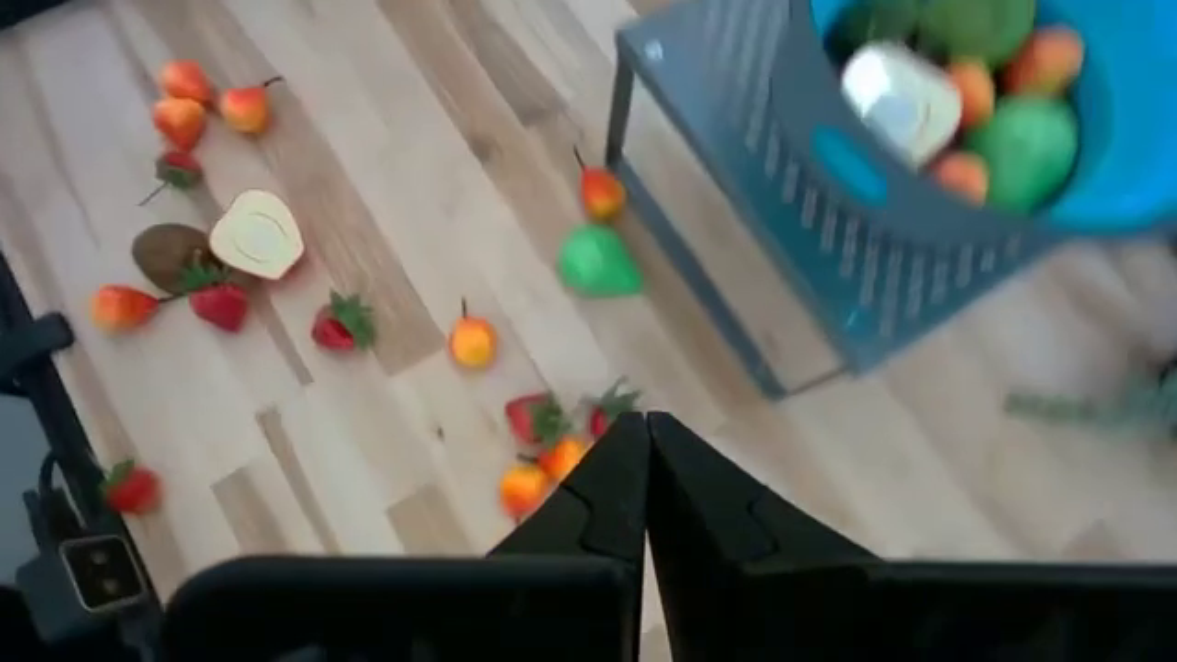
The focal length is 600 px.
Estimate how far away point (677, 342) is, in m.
0.417
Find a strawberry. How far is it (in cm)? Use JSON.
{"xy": [344, 330], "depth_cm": 39.0}
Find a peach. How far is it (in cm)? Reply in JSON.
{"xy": [1043, 67], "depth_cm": 28.5}
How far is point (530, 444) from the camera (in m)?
0.398
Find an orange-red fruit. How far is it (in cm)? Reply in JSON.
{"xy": [970, 76], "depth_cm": 27.7}
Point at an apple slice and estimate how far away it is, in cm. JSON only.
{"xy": [254, 239], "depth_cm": 39.9}
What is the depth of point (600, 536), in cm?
6.2
